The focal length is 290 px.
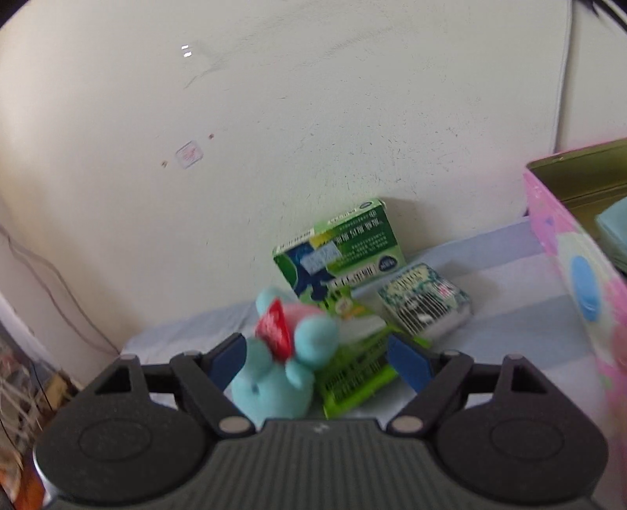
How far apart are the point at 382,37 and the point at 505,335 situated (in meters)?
0.246

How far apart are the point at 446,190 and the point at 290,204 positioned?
0.518 ft

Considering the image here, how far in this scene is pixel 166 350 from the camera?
1.167 feet

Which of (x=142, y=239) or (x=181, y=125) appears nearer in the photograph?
(x=181, y=125)

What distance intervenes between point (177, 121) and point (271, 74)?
113mm

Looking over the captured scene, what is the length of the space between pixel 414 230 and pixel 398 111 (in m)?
0.121

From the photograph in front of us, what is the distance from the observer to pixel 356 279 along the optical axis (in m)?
0.286

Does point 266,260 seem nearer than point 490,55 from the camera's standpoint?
No

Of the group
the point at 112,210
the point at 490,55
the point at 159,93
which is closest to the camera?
the point at 490,55

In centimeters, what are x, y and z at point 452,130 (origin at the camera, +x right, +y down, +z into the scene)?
(11.8, -12.5, 22.1)

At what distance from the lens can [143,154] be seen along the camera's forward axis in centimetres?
27.8

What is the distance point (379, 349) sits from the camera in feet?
0.581

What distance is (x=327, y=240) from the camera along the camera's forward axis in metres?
0.267

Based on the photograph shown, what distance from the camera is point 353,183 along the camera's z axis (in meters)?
0.270

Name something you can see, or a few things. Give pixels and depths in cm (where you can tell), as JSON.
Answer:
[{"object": "plush", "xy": [282, 365]}, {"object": "pink tin", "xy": [580, 275]}, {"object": "green packet", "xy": [353, 373], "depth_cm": 17.3}, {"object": "silvery patterned packet", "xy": [425, 299], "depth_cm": 19.0}]

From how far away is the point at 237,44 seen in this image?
198 millimetres

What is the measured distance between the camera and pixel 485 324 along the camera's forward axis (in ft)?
0.567

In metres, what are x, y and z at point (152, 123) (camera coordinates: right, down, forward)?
(-0.185, -0.161, 0.253)
